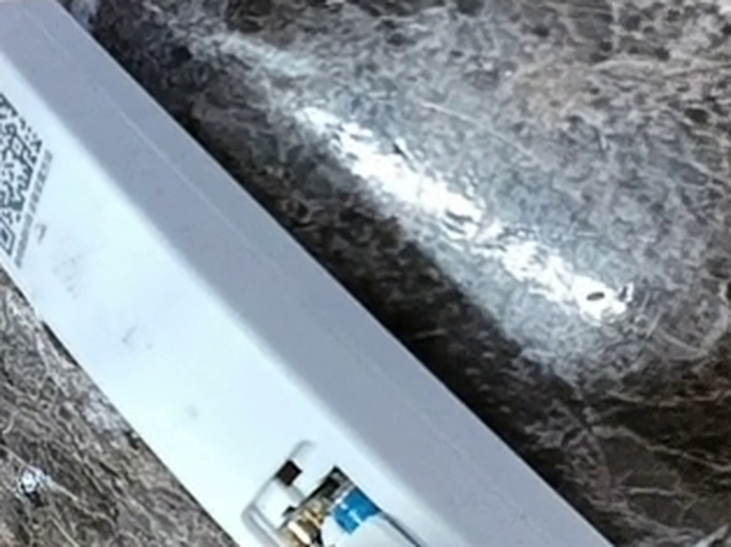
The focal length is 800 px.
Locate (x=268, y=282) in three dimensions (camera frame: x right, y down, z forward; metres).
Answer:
(-0.012, 0.001, 0.101)

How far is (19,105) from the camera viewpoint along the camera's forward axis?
107mm

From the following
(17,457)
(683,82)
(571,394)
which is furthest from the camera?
(17,457)

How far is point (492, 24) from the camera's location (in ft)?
0.28

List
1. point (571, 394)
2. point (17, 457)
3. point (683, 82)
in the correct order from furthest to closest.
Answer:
point (17, 457) → point (571, 394) → point (683, 82)

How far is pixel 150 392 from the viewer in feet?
0.36

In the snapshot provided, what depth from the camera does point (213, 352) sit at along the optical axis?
99 mm

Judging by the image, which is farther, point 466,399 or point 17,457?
point 17,457

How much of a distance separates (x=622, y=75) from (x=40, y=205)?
82 mm

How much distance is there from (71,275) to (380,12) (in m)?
0.06

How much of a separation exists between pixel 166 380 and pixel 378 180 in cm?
4.0

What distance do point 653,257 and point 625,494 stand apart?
33 mm

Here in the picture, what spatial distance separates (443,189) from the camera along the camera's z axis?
9.8cm

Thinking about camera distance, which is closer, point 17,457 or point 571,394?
point 571,394

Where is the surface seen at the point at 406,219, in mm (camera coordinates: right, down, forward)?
(5, -7, 102)

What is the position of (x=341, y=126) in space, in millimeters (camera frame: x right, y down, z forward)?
(-3, -19, 103)

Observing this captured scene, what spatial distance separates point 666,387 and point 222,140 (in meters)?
0.07

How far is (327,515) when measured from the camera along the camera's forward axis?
0.10 metres

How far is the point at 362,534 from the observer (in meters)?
0.09

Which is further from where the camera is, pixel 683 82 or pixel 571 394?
pixel 571 394

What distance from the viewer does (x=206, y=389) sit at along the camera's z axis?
0.10 metres

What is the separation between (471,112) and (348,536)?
0.176 ft

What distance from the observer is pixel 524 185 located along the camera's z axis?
0.300 ft
